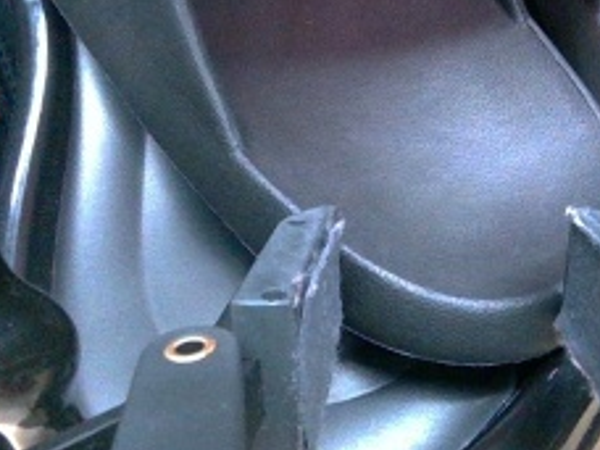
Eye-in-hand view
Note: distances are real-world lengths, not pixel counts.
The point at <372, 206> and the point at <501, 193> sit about 3 cm from each other.
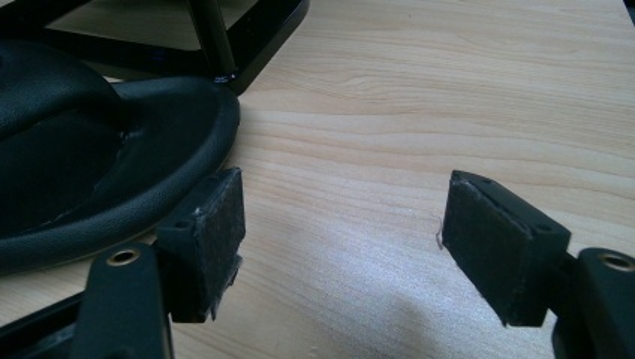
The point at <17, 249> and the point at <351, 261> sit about 13 cm from each other.
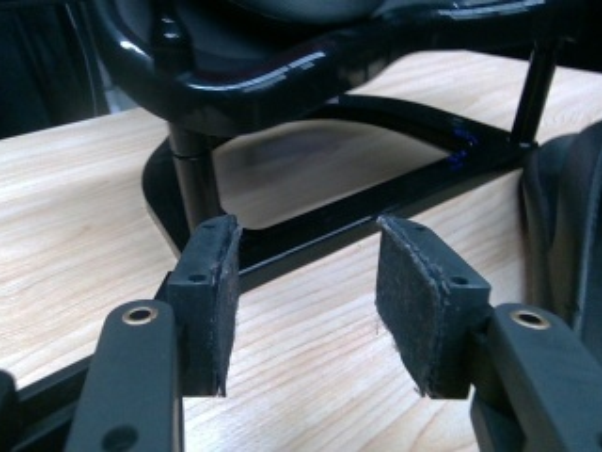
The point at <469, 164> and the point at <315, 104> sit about 17 cm from each other.
